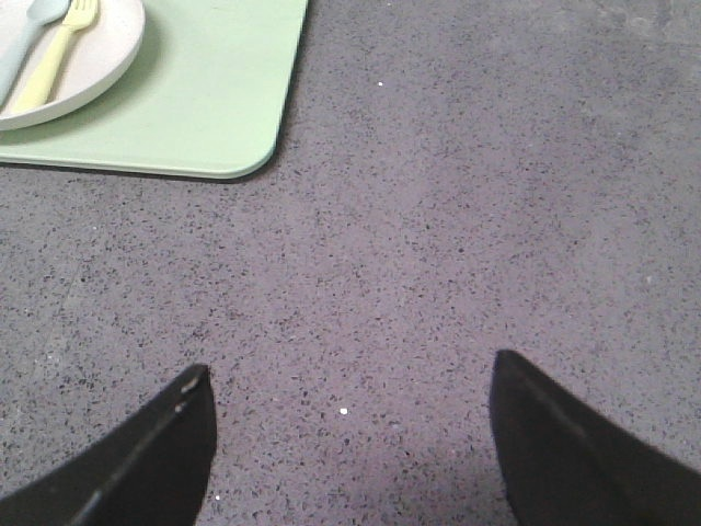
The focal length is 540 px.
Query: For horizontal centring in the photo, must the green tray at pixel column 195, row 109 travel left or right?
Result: Right.
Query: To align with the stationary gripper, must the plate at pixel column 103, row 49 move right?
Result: Yes.
